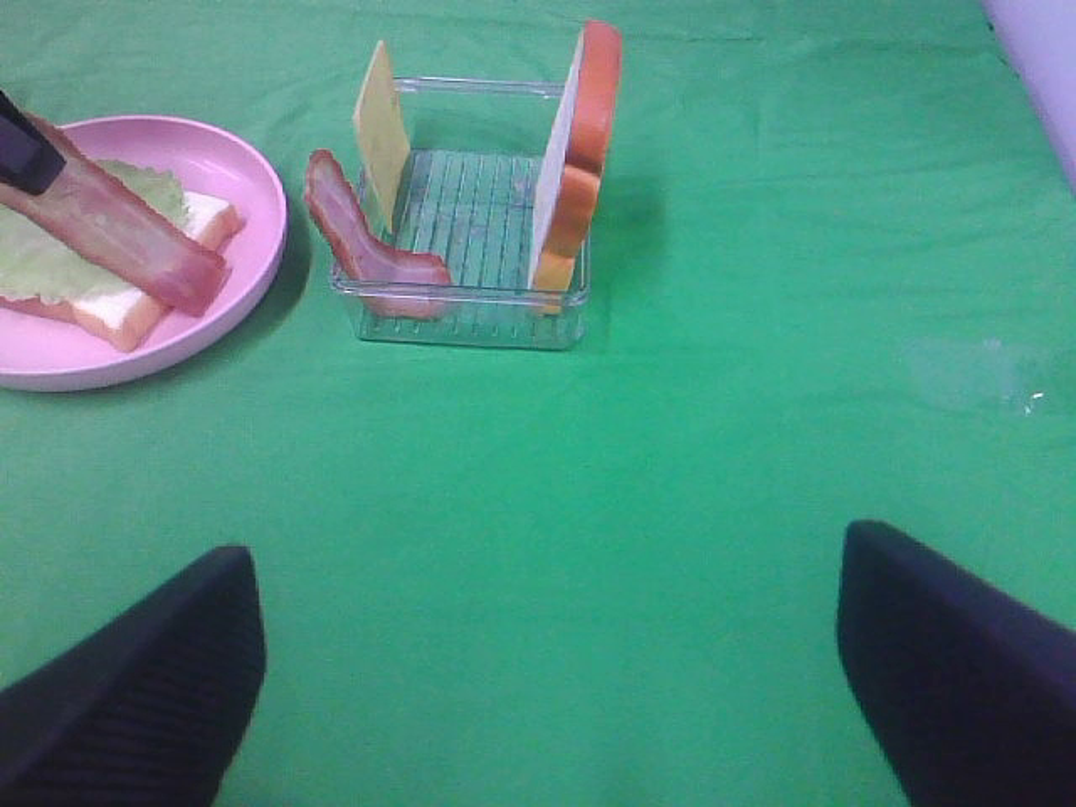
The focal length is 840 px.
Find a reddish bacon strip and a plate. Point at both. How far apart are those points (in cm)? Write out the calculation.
Reddish bacon strip: pixel (88, 209), depth ≈ 42.7 cm
Plate: pixel (51, 357), depth ≈ 43.9 cm
Difference in the image plane ≈ 7.8 cm
Depth difference = 43.9 - 42.7 = 1.2 cm
Total distance = sqrt(difference in the image plane^2 + depth difference^2) = sqrt(7.8^2 + 1.2^2) = 7.9 cm
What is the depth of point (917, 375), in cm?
45.7
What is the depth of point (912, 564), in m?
0.103
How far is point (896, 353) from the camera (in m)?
0.467
